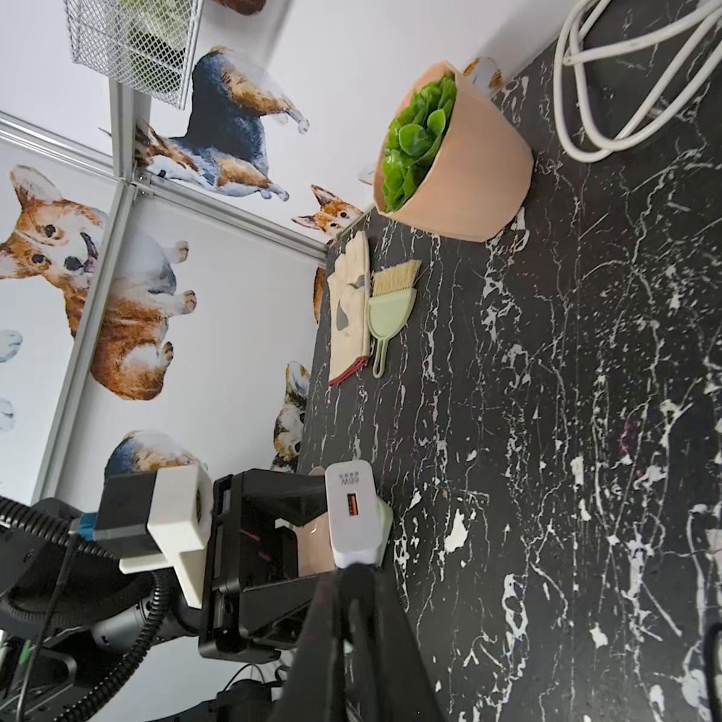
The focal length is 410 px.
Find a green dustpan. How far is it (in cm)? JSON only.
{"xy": [391, 308], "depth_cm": 60.4}
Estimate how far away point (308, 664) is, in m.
0.066
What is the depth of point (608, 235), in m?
0.330
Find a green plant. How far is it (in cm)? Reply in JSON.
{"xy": [419, 127], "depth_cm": 35.1}
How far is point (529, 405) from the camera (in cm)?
36.3
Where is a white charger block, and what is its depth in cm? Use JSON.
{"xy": [351, 494], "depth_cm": 23.0}
